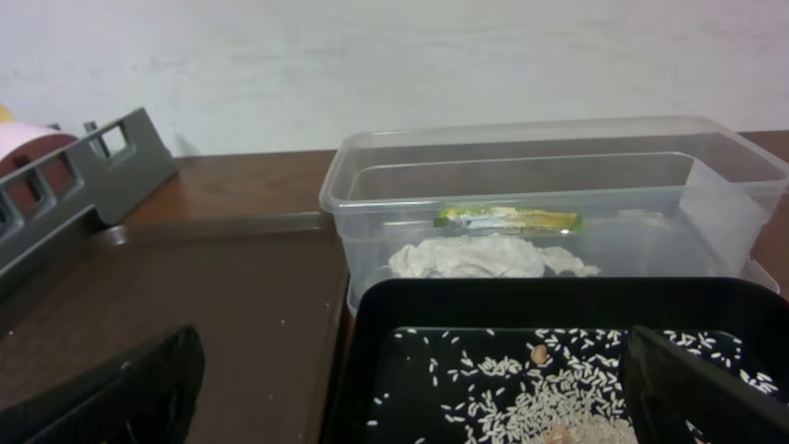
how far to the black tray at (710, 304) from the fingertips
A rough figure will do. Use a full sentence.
From the fingertips, the distance to the black tray at (710, 304) comes to 11 inches.
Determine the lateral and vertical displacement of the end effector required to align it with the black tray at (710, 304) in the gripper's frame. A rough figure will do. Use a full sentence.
The gripper should go 8 inches to the right and 4 inches down.
